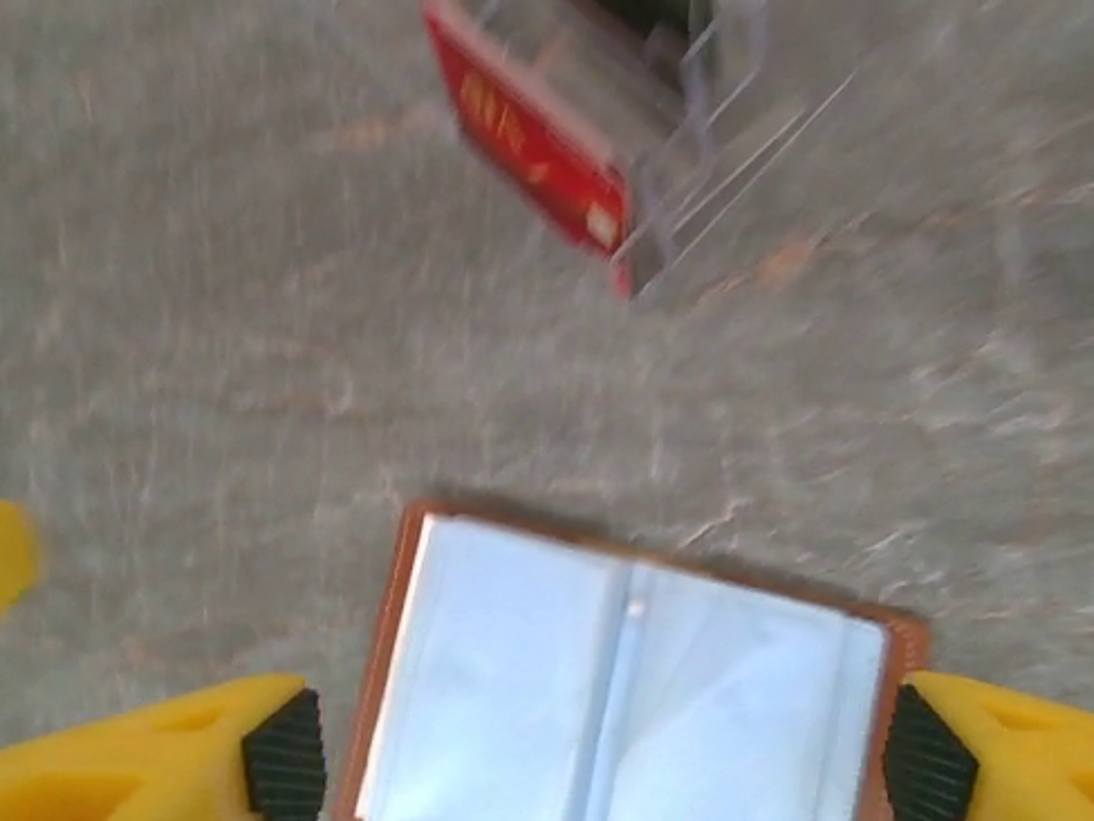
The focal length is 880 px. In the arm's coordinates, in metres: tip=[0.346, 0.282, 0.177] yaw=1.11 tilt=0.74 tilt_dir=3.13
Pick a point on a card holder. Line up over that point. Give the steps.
Card holder: pixel (626, 739)
Going straight down, the gripper lands at: (817, 623)
Offset right in the picture ≈ -0.053 m
Offset up in the picture ≈ -0.032 m
Picture right, in the arm's axes = (cos(yaw), sin(yaw)) = (cos(1.11), sin(1.11)) = (0.445, 0.896)
Picture up, in the arm's axes = (-sin(yaw), cos(yaw)) = (-0.896, 0.445)
Move = offset right * picture right + offset up * picture up = -0.053 * (0.445, 0.896) + (-0.032) * (-0.896, 0.445) = (0.005, -0.062) m
New position = tip + move = (0.346, 0.282) + (0.005, -0.062) = (0.351, 0.220) m
Length of the move = sqrt(0.005^2 + (-0.062)^2) = 0.062 m
Lined up before moving (within 0.02 m)? 0.062 >= 0.02, so no
